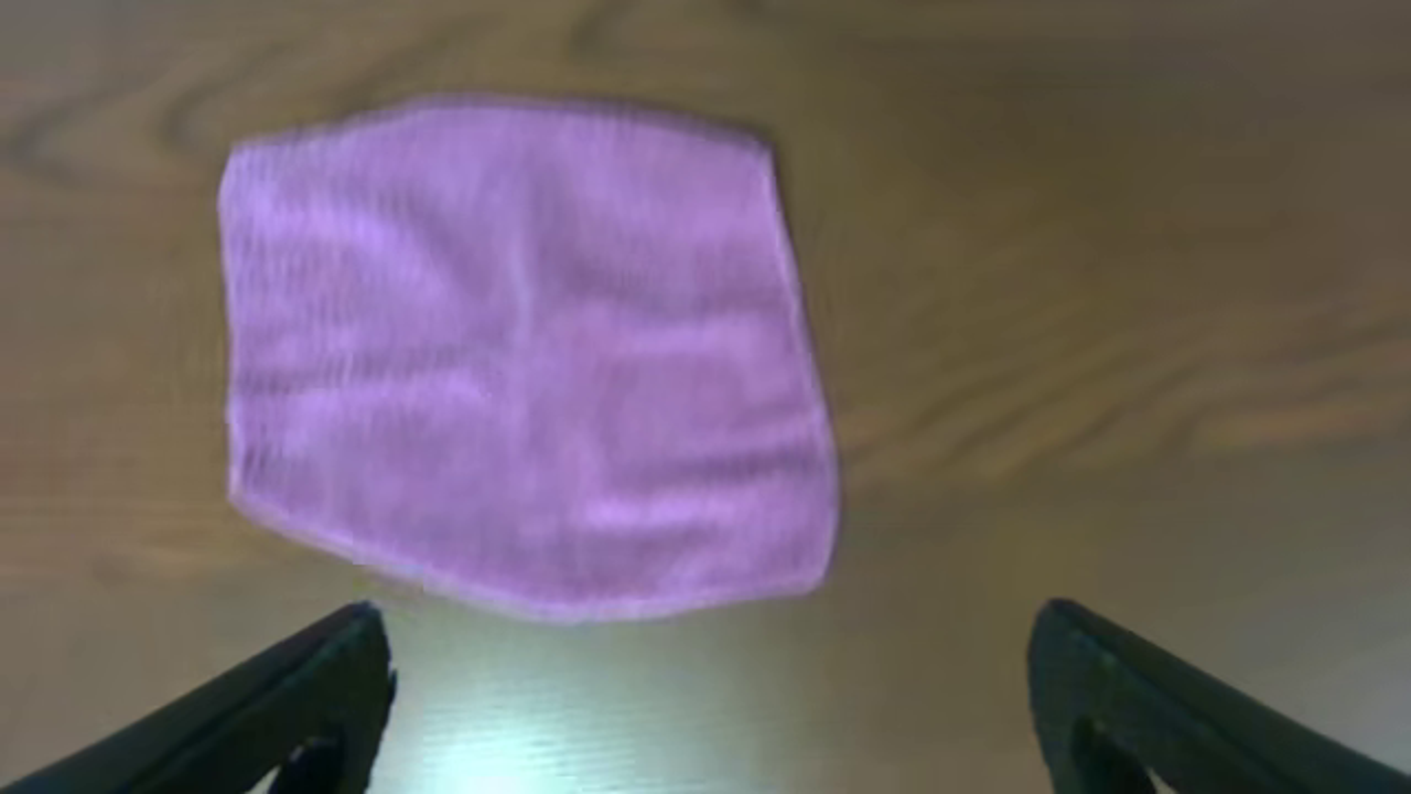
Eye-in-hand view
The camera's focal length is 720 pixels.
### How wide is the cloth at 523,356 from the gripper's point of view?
Around 12.3 inches, I'd say.

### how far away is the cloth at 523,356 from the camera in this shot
The camera is 14.6 inches from the cloth at 523,356.

